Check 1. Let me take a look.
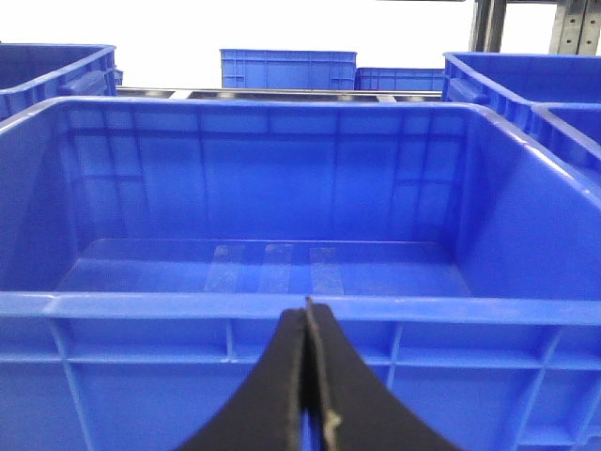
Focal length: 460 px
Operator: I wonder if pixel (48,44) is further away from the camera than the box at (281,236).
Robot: yes
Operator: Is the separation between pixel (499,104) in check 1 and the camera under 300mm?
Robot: no
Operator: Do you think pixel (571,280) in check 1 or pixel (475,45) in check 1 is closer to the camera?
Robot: pixel (571,280) in check 1
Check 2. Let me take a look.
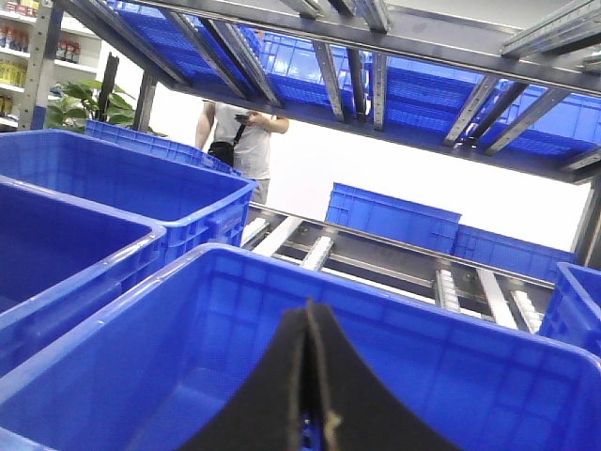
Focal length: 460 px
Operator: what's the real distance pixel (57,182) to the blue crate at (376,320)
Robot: 733mm
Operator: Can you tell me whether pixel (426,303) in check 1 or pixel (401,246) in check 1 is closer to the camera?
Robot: pixel (426,303) in check 1
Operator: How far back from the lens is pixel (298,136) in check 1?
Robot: 466mm
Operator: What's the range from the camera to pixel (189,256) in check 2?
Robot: 481mm
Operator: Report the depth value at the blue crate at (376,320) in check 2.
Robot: 496mm
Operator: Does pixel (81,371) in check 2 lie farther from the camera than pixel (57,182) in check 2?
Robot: no
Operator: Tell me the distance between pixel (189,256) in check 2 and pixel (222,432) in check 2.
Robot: 428mm
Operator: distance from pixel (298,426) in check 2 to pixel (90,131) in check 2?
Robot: 1766mm
